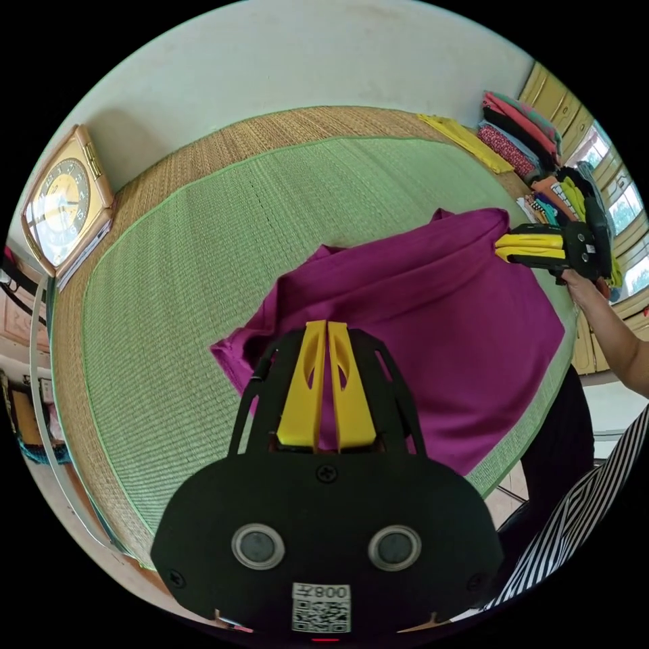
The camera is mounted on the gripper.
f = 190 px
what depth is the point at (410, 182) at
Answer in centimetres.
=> Roughly 24.7 centimetres.
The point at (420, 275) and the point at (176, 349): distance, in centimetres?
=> Approximately 28.8 centimetres.
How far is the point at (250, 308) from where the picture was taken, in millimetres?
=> Approximately 190 millimetres.
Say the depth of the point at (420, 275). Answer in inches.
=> The point at (420, 275) sits about 7.5 inches away.
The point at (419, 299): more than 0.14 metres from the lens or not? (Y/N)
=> Y
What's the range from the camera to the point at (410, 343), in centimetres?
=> 18.1 centimetres.
